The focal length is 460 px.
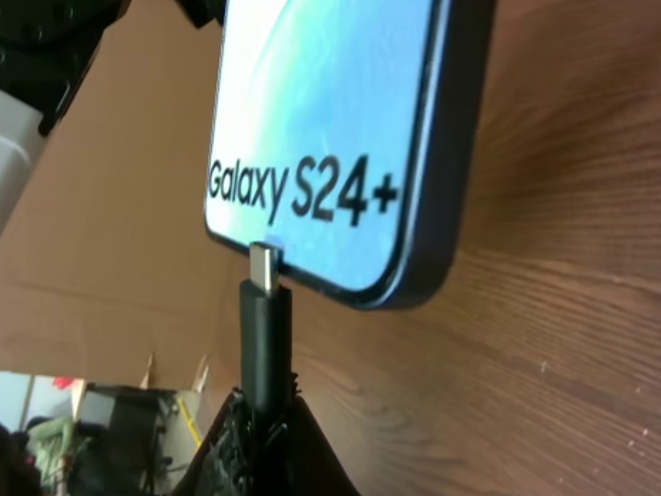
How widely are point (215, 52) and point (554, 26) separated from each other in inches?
24.15

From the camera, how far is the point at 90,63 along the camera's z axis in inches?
6.96

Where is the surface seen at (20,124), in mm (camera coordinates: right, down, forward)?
(-119, -48, 165)

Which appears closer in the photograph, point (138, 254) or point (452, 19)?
point (452, 19)

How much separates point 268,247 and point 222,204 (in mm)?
26

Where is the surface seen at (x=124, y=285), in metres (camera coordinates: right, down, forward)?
(-0.367, 0.068, 0.789)

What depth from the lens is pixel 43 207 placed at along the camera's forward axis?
2.309 ft

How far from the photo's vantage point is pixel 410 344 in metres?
0.449

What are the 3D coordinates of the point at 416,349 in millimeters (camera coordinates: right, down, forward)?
(79, 95, 442)

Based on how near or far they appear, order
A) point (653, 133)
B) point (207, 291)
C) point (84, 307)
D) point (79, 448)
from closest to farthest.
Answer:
point (653, 133)
point (84, 307)
point (207, 291)
point (79, 448)

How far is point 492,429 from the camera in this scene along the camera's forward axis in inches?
14.19

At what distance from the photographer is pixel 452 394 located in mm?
398

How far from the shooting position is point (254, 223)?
3.31 inches

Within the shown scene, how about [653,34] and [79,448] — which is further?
[79,448]

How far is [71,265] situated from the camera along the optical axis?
0.737 metres

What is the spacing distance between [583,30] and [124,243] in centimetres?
70.5

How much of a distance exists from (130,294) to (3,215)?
663 mm

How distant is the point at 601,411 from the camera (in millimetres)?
304

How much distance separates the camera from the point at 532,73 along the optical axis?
40.4 cm

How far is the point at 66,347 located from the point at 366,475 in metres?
0.565

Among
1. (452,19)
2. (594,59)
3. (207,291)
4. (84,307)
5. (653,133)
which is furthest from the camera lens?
(207,291)

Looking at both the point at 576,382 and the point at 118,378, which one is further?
the point at 118,378

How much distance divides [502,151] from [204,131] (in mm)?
586
